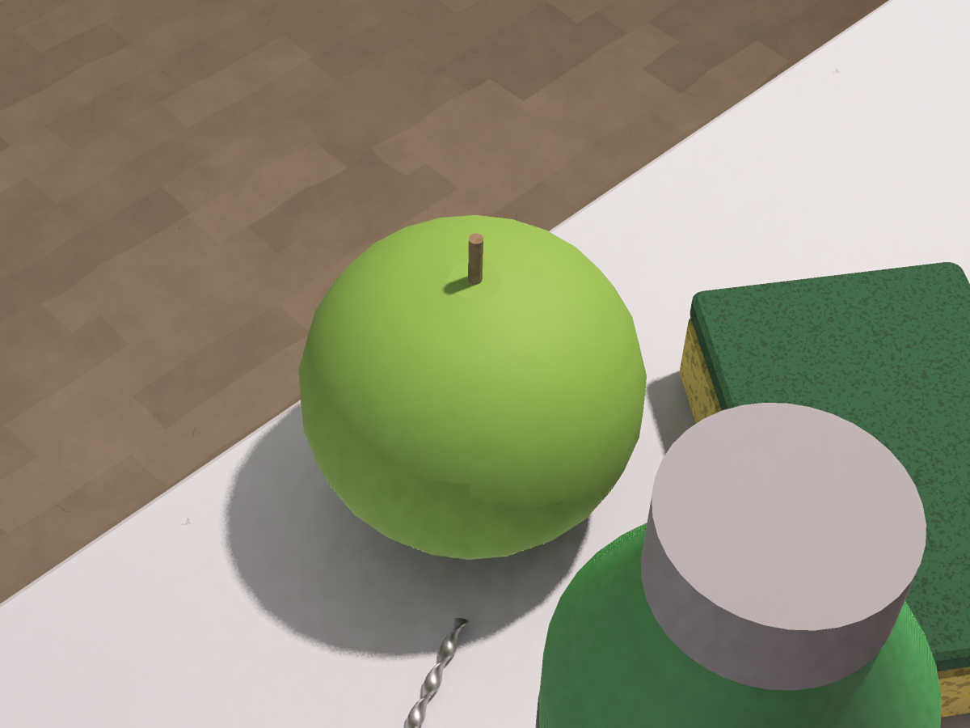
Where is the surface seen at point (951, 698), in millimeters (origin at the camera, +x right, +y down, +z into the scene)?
(82, 59, 292)

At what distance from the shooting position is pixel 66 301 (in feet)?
5.155

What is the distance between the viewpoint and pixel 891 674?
0.192 meters

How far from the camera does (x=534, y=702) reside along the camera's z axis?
300 millimetres

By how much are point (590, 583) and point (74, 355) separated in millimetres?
1378

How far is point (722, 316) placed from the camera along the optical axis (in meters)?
0.326

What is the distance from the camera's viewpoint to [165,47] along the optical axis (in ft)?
5.924

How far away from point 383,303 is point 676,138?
4.851ft

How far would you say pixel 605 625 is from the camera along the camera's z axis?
199 mm

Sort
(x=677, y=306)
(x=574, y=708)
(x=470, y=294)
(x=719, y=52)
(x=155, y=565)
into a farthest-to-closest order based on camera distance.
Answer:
(x=719, y=52)
(x=677, y=306)
(x=155, y=565)
(x=470, y=294)
(x=574, y=708)

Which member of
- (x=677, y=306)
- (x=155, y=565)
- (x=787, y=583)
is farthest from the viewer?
(x=677, y=306)

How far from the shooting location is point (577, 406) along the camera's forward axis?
0.925 feet

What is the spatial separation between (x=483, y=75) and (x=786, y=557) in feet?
5.392

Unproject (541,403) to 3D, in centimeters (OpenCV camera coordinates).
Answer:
(0.9, 0.7, 27.9)

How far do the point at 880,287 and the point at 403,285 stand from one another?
0.104 meters

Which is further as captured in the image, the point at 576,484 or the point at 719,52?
the point at 719,52

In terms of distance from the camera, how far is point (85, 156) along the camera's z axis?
1696mm

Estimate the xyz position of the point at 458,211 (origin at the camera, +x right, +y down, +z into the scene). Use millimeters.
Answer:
(-26, -152, 1657)

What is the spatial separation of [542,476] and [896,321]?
88mm

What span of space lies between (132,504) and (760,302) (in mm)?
1163

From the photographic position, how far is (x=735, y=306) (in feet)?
1.075

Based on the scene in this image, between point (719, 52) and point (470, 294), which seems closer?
point (470, 294)
